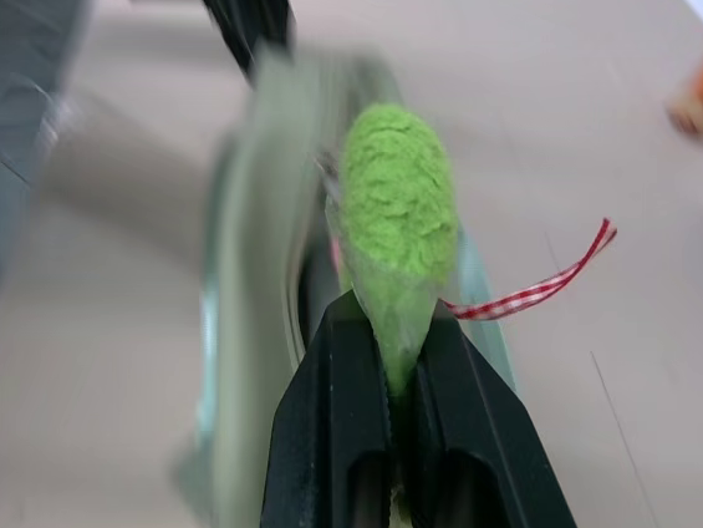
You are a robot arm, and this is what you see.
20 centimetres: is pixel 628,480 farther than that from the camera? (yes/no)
Yes.
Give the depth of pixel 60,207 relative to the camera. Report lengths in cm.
About 31.8 centimetres.
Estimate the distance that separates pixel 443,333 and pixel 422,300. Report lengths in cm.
About 0.5 centimetres.
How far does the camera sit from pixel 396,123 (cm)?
About 8.0 centimetres.
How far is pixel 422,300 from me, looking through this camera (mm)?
About 71 millimetres.
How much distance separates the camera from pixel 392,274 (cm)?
About 7.1 centimetres.
